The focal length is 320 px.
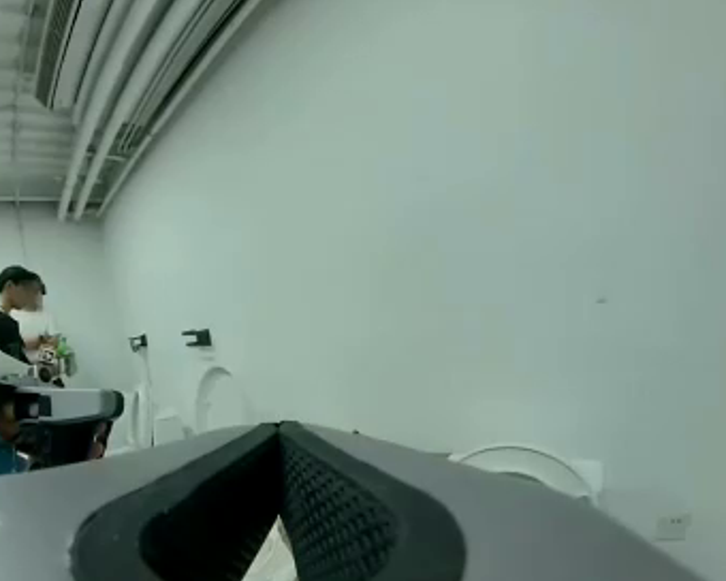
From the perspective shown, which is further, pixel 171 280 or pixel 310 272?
pixel 171 280

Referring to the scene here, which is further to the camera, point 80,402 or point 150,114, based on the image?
point 150,114

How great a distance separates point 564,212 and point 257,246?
3.576 feet

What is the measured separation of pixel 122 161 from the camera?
199.2 cm

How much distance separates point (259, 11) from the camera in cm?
114.0

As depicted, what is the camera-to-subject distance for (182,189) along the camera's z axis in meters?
1.621

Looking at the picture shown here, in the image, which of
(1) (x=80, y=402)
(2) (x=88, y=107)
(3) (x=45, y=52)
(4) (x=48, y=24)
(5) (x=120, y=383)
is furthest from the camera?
(5) (x=120, y=383)

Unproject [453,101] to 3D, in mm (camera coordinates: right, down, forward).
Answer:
(268, -505, 817)

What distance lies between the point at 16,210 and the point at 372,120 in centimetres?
362.3

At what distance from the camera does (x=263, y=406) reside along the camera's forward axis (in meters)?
1.394

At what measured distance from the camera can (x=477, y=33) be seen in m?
0.743

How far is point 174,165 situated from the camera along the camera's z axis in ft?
5.430

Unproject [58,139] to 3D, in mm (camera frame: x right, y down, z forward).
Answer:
(-2445, -1250, 1728)

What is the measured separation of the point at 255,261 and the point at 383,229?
62.1 centimetres

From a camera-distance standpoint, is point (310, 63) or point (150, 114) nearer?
point (310, 63)

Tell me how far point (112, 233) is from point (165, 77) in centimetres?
185.7

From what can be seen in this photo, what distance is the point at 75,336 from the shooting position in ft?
7.538

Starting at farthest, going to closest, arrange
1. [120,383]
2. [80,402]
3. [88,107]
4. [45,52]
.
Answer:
[120,383] > [88,107] > [45,52] > [80,402]

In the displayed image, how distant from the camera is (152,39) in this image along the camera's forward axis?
1.039 meters

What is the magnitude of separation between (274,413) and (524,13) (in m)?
1.646

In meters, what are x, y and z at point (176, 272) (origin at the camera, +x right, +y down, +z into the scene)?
(-1.133, -0.101, 1.747)

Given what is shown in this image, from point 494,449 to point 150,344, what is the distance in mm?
2395

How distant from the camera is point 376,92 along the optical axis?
0.930m
